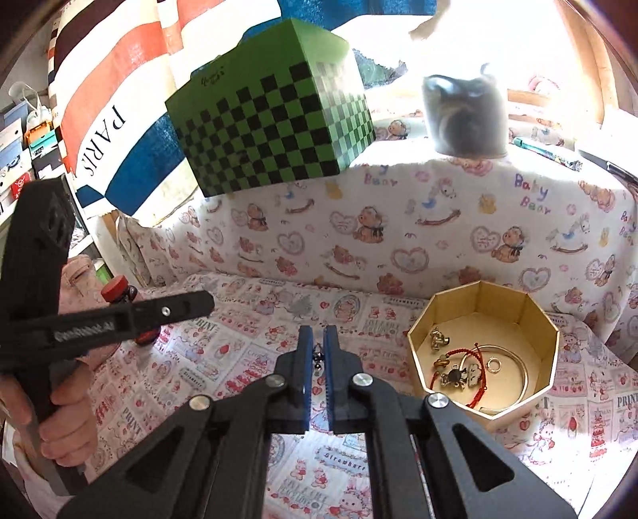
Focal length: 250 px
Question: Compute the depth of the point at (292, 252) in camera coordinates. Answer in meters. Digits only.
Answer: 0.285

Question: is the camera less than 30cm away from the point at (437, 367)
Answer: yes

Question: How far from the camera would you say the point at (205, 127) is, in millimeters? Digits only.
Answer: 188

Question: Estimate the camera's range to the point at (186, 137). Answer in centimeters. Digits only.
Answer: 20.6

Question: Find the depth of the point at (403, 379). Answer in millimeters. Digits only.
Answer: 176

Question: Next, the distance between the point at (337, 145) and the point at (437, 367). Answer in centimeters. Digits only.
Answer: 19.0

